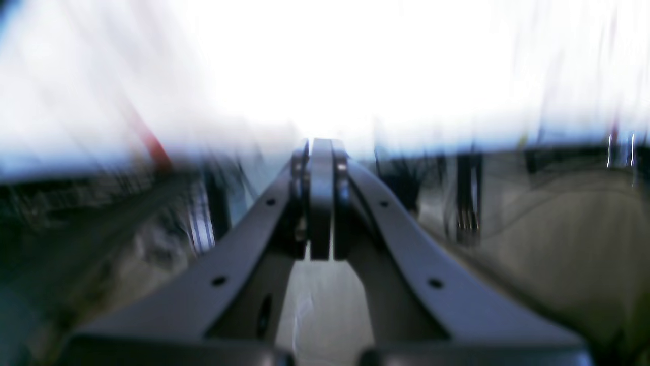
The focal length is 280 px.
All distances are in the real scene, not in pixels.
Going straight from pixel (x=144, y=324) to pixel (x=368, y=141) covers 5.7 inches.
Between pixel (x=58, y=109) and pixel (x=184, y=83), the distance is 2.3 inches.
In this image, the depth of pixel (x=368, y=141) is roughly 6.7 inches.
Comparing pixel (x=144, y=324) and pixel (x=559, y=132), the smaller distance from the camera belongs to pixel (x=144, y=324).
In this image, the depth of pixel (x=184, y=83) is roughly 5.7 inches.
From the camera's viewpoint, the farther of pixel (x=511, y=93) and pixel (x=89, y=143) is pixel (x=511, y=93).
